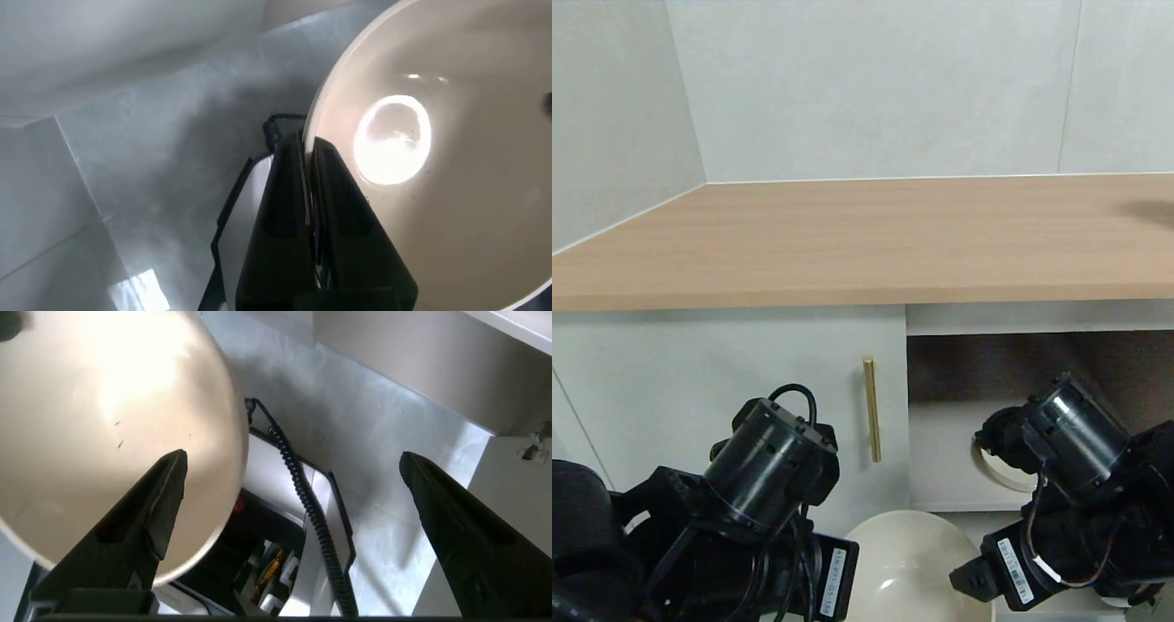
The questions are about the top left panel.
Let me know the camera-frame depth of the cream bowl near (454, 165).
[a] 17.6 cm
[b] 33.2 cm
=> a
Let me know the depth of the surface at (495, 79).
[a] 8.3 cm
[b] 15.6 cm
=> b
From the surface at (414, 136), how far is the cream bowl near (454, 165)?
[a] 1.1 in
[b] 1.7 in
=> a
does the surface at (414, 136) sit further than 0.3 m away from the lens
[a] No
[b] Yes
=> a
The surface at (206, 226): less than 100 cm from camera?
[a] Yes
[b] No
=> a
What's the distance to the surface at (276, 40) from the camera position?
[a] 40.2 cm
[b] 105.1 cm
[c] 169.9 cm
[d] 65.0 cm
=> d
